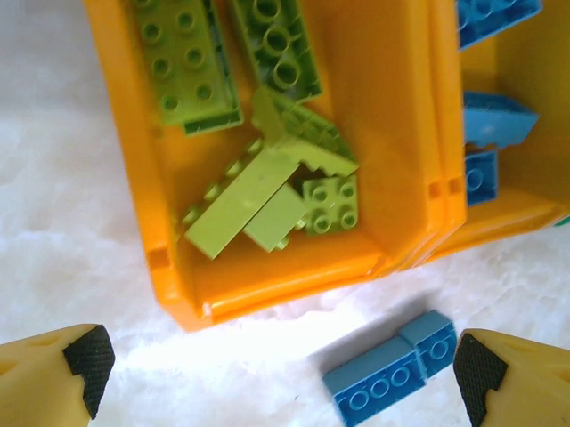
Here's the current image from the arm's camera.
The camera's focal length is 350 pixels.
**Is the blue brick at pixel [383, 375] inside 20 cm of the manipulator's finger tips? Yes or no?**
yes

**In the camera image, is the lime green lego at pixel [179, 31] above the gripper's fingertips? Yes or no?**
Yes.

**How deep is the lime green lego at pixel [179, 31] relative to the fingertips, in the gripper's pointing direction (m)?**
0.107 m in the pointing direction.

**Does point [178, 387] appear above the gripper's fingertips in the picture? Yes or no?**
No.

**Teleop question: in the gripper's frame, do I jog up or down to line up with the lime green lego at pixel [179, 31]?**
It's up.

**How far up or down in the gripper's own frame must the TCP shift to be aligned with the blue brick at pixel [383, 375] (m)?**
Go 0.127 m down.

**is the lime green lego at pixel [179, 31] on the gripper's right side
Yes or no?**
no

